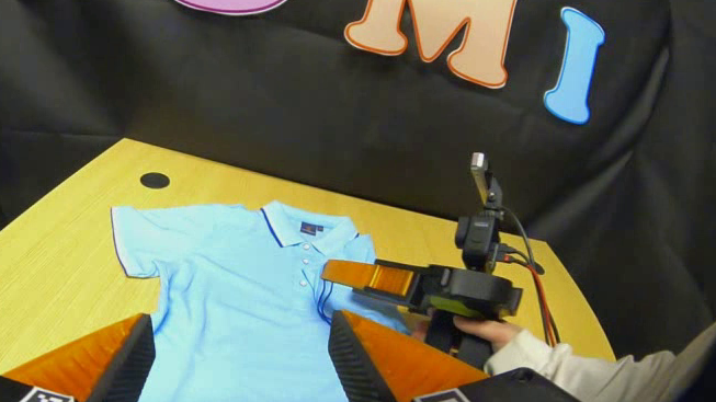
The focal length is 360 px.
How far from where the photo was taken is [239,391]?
28.0cm

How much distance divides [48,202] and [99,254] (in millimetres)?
150

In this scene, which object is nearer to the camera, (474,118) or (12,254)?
(12,254)

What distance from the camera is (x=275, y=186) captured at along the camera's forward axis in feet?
2.077

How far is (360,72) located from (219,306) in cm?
46.5

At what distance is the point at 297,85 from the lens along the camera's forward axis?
56.2 cm

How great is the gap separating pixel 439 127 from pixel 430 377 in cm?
59.3

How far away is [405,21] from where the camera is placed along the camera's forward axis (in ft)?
1.710

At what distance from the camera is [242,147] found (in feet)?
2.019

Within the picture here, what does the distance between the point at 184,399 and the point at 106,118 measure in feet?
1.947

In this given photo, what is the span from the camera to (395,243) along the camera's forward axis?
1.978 ft

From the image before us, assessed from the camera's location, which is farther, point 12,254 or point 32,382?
point 12,254

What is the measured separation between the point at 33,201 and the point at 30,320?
1.845 ft

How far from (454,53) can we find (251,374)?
620 mm

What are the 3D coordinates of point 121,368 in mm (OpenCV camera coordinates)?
(-72, 67, 84)

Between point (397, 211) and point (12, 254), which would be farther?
point (397, 211)

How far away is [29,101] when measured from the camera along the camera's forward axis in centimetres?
44.1

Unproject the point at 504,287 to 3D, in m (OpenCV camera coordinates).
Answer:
(0.126, 0.080, 0.266)

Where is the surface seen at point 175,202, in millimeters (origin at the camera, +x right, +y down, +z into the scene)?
(-280, 5, 491)

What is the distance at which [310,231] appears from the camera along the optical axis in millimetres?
542

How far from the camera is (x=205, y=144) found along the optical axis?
602 mm

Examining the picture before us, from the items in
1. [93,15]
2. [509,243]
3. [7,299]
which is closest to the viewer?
[7,299]

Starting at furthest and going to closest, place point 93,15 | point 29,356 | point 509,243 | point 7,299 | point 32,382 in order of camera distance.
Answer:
point 509,243 → point 93,15 → point 7,299 → point 29,356 → point 32,382
